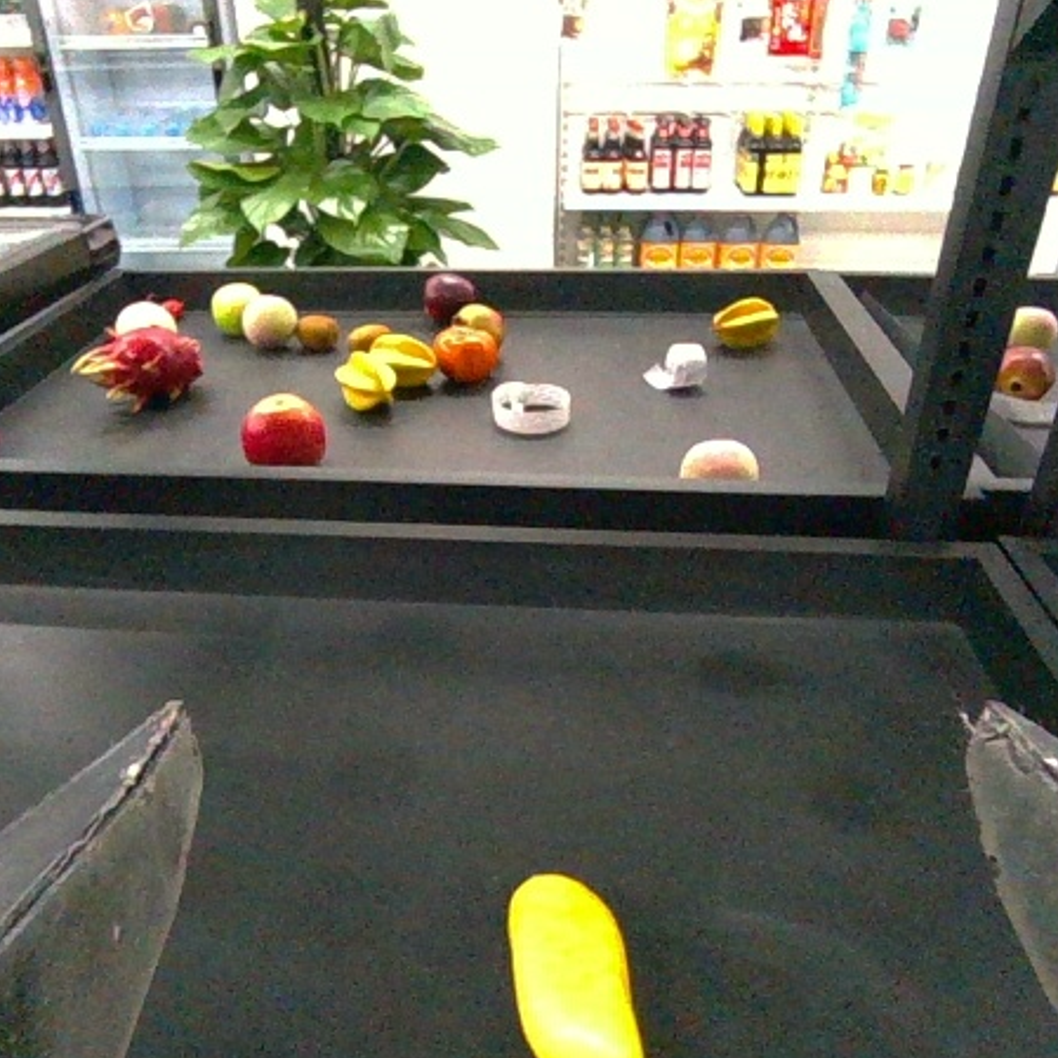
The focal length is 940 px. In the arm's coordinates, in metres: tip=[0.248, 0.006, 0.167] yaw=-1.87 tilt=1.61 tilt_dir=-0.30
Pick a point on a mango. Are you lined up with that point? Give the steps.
Mango: at (573, 971)
Spot straight below the gripper: below the picture
Error right in the picture ≈ 0.028 m
Error up in the picture ≈ 0.243 m
Picture right, in the arm's axes = (cos(yaw), sin(yaw)) = (cos(-1.87), sin(-1.87)) = (-0.295, -0.956)
Picture up, in the arm's axes = (-sin(yaw), cos(yaw)) = (0.956, -0.295)
Move = error right × picture right + error up × picture up = 0.028 × (-0.295, -0.956) + 0.243 × (0.956, -0.295) = (0.224, -0.098) m
New position = tip + move = (0.248, 0.006) + (0.224, -0.098) = (0.472, -0.092) m
Distance to move = √(0.224² + (-0.098)²) = 0.244 m
Lined up (within 0.02 m)? 0.244 ≥ 0.02, so no
